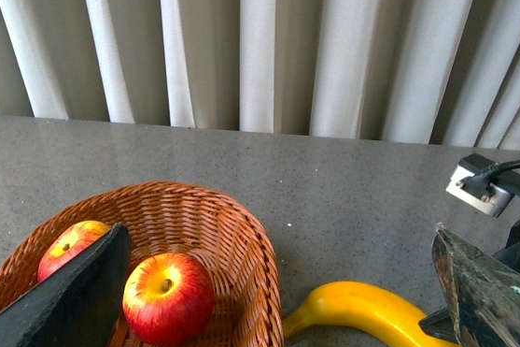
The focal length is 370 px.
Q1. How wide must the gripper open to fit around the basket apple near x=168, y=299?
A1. 6.8 cm

